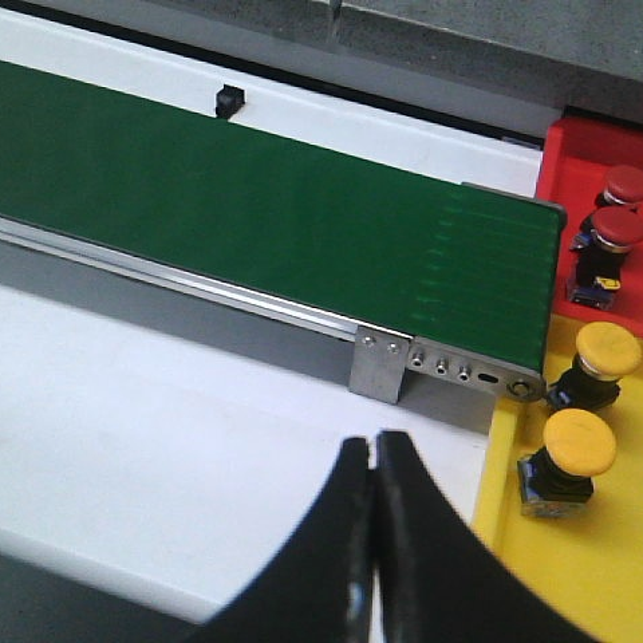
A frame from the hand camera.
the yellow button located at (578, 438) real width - 1.5 in
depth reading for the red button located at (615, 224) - 18.1 in
